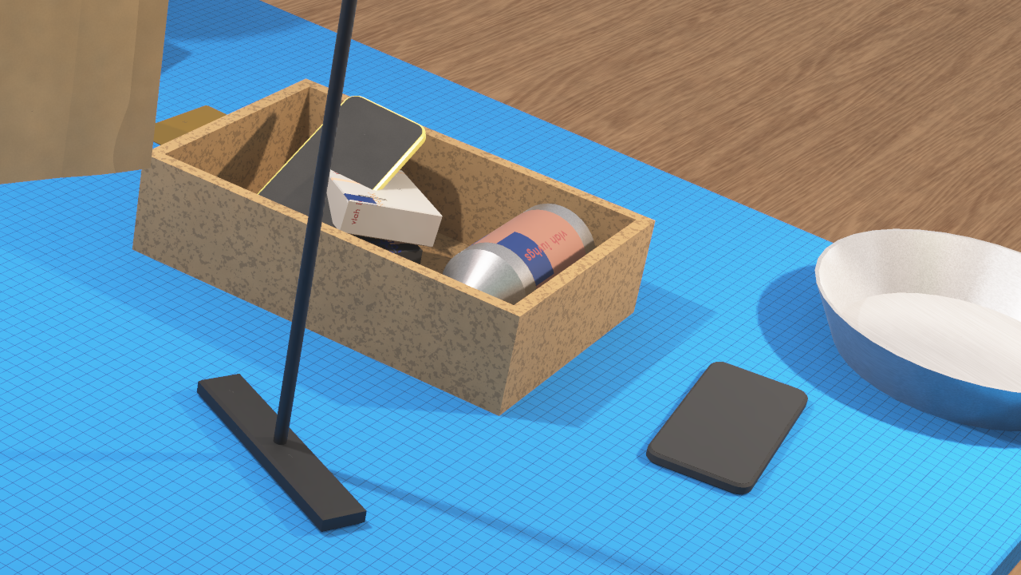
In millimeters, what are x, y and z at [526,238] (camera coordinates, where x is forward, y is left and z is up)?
(1557, -11, 34)

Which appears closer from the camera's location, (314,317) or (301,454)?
(301,454)

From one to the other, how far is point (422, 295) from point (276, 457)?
169 mm

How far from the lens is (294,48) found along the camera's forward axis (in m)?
1.959

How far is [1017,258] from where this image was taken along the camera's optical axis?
174.6 centimetres

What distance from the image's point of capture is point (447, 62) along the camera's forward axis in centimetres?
368.5

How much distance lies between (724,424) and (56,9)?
0.570 metres

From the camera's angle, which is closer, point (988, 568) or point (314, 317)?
point (988, 568)

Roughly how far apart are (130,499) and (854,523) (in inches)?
18.00

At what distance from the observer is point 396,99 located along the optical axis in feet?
6.241

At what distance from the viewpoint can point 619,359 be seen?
1.577m

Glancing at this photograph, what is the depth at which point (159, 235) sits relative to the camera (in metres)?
1.572

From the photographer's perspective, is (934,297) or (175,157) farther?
(934,297)

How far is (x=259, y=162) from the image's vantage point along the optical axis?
1681 mm

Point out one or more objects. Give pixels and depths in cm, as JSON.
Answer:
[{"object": "box", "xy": [383, 210], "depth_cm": 157.0}]

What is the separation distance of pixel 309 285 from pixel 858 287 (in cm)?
54.3

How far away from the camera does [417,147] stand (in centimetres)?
162.2

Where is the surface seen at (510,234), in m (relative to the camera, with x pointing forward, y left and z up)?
(1.558, 0.000, 0.036)
